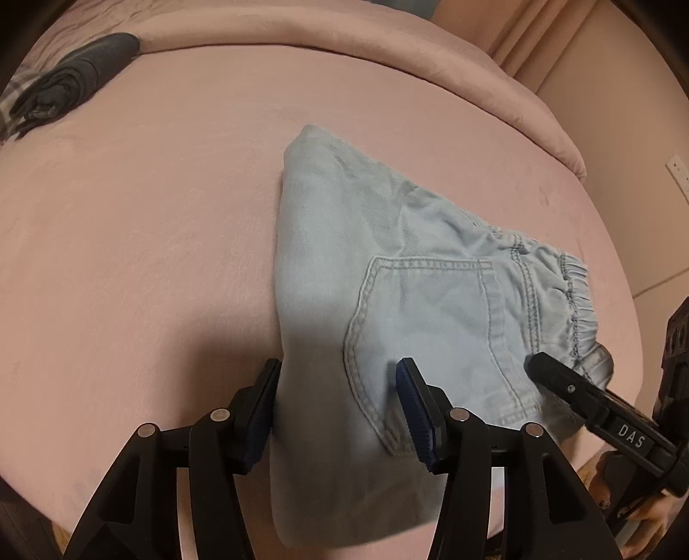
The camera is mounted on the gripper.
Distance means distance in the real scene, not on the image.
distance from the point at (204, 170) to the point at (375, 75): 37.0 cm
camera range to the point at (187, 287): 11.9 cm
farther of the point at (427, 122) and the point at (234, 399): The point at (427, 122)
